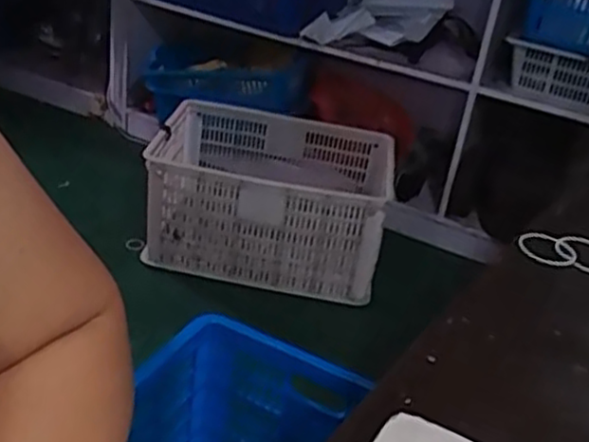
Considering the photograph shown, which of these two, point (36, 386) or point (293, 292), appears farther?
point (293, 292)

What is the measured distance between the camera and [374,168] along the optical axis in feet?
6.154

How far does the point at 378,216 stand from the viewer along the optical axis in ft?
5.329

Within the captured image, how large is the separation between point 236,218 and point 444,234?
0.577m

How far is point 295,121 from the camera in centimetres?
189.4

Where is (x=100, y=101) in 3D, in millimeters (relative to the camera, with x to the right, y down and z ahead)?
(-610, -377, 2256)

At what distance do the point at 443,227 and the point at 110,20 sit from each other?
1119 millimetres

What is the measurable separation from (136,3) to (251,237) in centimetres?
79.7

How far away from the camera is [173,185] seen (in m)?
1.631

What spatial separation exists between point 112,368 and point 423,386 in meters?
0.207

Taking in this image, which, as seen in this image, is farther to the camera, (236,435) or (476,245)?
(476,245)

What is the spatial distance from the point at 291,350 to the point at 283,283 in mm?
624

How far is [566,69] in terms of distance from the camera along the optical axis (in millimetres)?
1512

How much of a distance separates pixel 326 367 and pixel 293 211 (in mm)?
625

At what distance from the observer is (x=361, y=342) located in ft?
5.558

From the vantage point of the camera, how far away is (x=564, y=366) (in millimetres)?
494

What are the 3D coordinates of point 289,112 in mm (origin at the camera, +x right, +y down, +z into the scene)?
(-13, -297, 1984)

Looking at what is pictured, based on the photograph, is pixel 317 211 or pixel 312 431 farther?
pixel 317 211

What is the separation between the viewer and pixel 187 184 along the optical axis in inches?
63.88

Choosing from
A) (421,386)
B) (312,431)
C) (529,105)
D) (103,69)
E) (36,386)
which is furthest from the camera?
(103,69)

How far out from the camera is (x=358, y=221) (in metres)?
1.630

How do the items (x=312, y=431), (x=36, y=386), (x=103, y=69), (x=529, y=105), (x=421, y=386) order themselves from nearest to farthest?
1. (x=36, y=386)
2. (x=421, y=386)
3. (x=312, y=431)
4. (x=529, y=105)
5. (x=103, y=69)

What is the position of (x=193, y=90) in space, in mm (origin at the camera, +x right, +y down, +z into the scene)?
(-285, -367, 2029)
